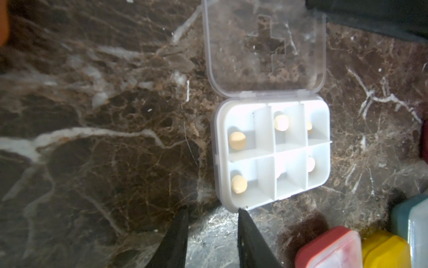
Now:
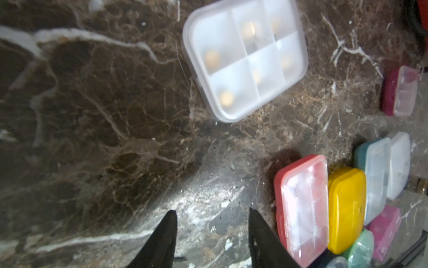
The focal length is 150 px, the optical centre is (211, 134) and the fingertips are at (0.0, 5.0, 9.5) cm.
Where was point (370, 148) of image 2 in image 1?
[413, 212]
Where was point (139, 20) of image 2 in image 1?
[145, 107]
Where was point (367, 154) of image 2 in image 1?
[409, 219]
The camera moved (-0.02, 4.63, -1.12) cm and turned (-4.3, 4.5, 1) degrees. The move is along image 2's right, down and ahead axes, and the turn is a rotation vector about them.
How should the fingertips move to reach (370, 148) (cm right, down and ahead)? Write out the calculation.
In image 1: (413, 212)
Lens distortion: small, but non-square pixels can throw off triangulation
Depth ~ 20.3 cm
Right of the camera = (x - centre x) * depth / focal length = (370 - 211) * 20.3 / 150 = 21.5 cm
Down from the camera = (y - centre y) * depth / focal length = (148 - 134) * 20.3 / 150 = 1.9 cm
From the fingertips = (right, down, depth) - fingertips = (21.5, 1.9, 20.3) - (0.0, 5.0, 9.5) = (21.5, -3.1, 10.8) cm
Would closing now pinch that exact spot? no
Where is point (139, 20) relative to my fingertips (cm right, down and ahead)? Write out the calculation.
In image 1: (145, 107)
Lens distortion: small
Corrected for the turn = (145, 107) rotated by (4.3, -4.5, -1) degrees = (129, 95)
Parallax in y = 95 - 20 = 75 px
Pixels from centre = 95 - 134 = -39 px
Depth = (focal length * move down - pixels from centre * move ahead) / parallax = (150 * 4.63 - (-39) * (-1.12)) / 75 = (694.5 - 43.68) / 75 = 650.82 / 75 = 8.7 cm
Right of the camera ~ -4.2 cm
Down from the camera ~ -6.1 cm
From the fingertips = (right, down, depth) - fingertips = (-4.2, -6.1, 8.7) - (0.0, 5.0, 9.5) = (-4.2, -11.1, -0.8) cm
Would closing now pinch that exact spot? no
